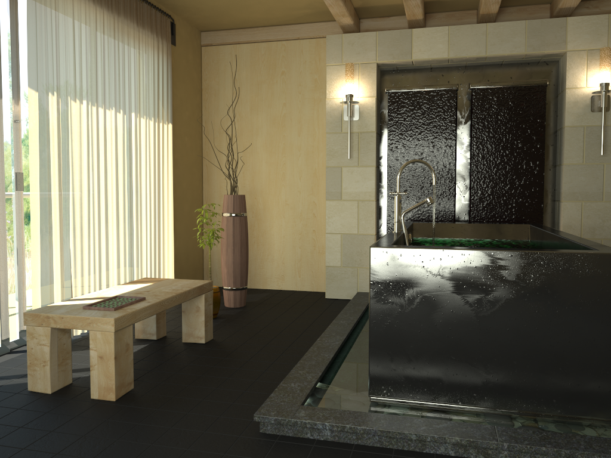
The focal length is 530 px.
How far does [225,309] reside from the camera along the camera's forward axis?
449 centimetres

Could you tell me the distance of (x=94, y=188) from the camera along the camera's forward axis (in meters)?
3.77

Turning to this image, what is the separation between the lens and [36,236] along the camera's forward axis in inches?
127

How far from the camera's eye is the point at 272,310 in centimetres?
445

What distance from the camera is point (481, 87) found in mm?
4524

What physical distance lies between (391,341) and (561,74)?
3298 millimetres

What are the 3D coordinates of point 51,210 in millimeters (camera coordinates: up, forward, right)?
(68, 3347, -1610)

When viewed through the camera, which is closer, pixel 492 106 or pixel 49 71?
pixel 49 71

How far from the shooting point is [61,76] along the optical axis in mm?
3438

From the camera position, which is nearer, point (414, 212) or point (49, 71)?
point (49, 71)

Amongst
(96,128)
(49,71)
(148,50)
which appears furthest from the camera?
(148,50)

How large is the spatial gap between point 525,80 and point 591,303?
10.1 feet

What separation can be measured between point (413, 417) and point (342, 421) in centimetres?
29

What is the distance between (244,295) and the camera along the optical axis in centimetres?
461

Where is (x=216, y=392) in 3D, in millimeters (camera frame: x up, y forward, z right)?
(-856, 2636, -442)

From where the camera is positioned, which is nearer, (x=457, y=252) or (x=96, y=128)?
(x=457, y=252)

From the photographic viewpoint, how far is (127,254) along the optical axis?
4173mm

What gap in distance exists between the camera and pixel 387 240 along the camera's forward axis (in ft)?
8.93

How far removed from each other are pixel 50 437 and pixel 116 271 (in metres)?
2.02

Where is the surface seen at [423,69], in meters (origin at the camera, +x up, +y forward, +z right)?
(1.41, 4.92, 1.10)

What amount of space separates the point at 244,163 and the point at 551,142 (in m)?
2.90

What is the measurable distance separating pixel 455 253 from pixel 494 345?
434 mm

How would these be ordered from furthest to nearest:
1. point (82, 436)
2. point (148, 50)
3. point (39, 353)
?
point (148, 50)
point (39, 353)
point (82, 436)
